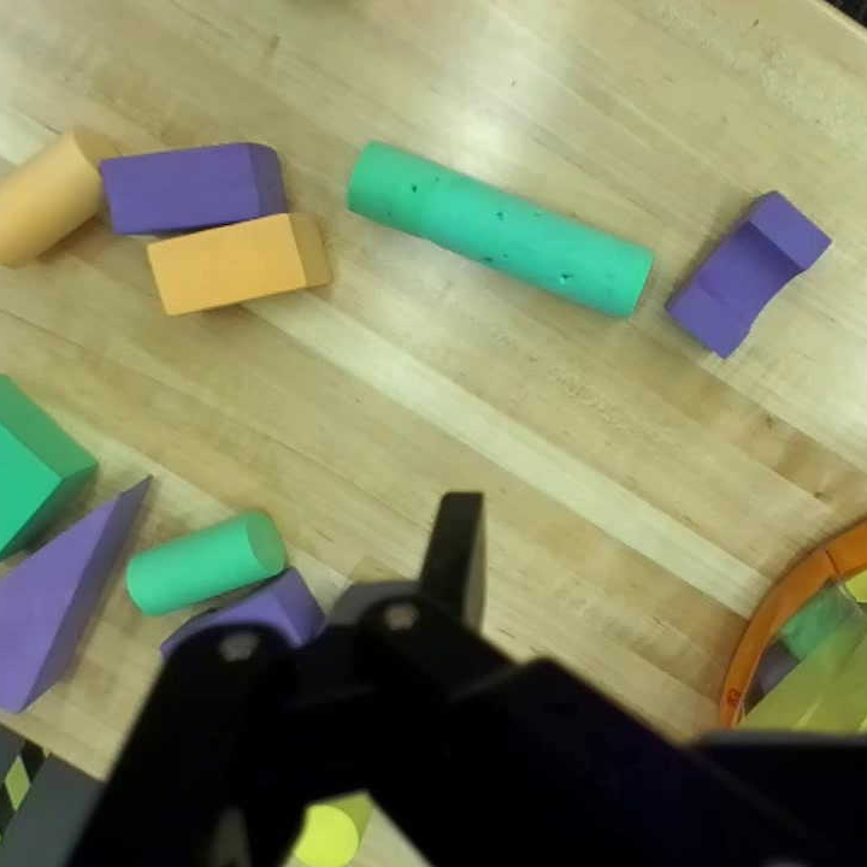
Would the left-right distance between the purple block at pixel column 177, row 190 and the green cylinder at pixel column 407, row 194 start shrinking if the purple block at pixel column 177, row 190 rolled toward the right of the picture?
yes
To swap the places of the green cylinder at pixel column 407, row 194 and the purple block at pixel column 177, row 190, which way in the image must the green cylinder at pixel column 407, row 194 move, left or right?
left
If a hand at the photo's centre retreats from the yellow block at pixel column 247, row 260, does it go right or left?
right
